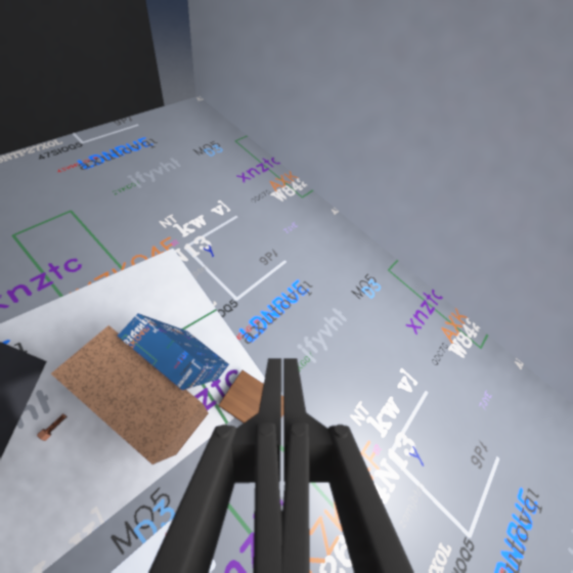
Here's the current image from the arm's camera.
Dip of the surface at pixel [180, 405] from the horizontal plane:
0 deg
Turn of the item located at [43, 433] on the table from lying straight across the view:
55 deg
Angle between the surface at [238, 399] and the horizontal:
0 deg
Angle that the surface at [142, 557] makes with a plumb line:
90 deg
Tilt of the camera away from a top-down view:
31 deg
